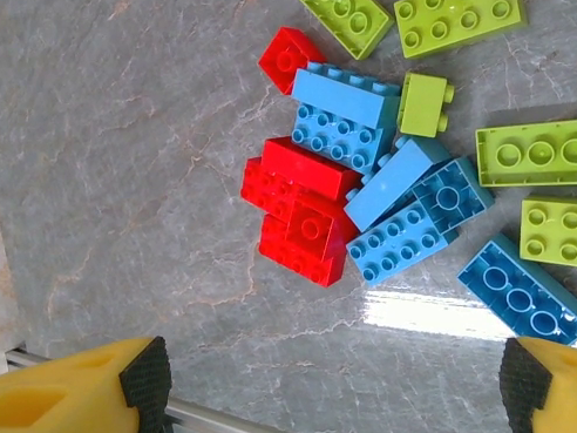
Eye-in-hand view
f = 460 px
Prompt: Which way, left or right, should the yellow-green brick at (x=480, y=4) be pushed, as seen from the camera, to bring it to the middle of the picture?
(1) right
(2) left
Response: 2

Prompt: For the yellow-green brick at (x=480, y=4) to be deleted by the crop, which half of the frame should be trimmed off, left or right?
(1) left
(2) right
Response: 2

